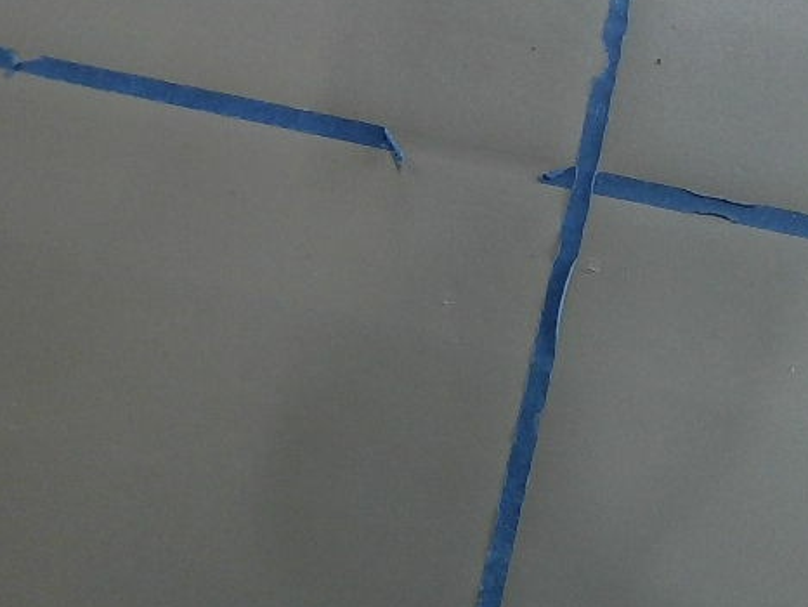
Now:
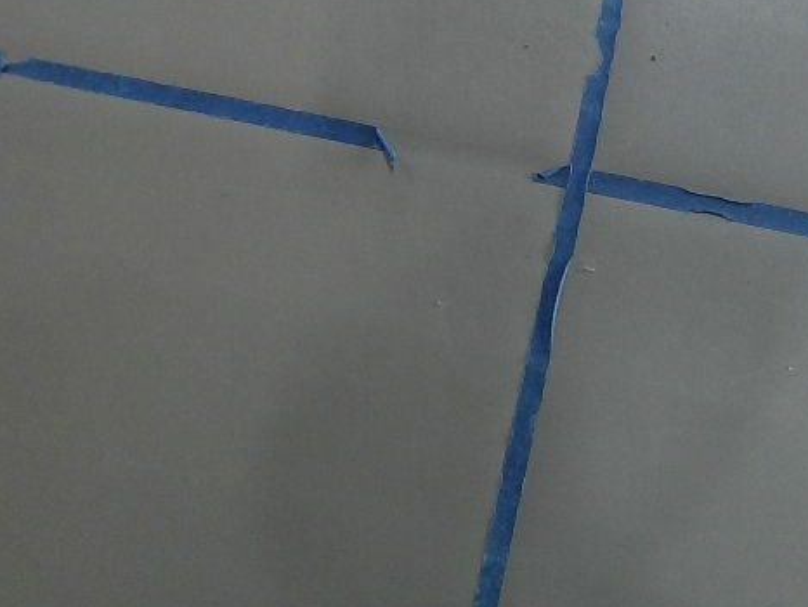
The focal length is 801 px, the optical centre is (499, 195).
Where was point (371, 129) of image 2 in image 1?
[379, 129]
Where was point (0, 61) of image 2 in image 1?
[13, 59]
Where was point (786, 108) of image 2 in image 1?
[790, 111]
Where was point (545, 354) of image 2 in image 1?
[549, 353]
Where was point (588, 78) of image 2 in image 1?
[595, 81]
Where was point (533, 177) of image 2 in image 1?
[539, 178]
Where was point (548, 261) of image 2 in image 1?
[553, 260]
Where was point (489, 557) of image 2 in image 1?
[493, 554]
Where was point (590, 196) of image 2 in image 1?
[595, 197]
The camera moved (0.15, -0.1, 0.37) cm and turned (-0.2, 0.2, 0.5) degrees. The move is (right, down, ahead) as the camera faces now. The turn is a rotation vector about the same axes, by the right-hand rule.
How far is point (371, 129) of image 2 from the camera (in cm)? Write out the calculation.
In image 1: (379, 129)
Lens distortion: small
Corrected for the turn = (379, 129) rotated by (0.2, -0.2, -0.5) degrees = (376, 127)
Disparity in x = 376 − 371 = 5 px, too small to triangulate
Depth by eye ≈ 35.2 cm
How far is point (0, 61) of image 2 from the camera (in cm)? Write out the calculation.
In image 1: (13, 59)
Lens distortion: small
Corrected for the turn = (13, 59) rotated by (0.2, -0.2, -0.5) degrees = (8, 60)
Disparity in x = 8 − 0 = 8 px, too small to triangulate
Depth by eye ≈ 36.9 cm
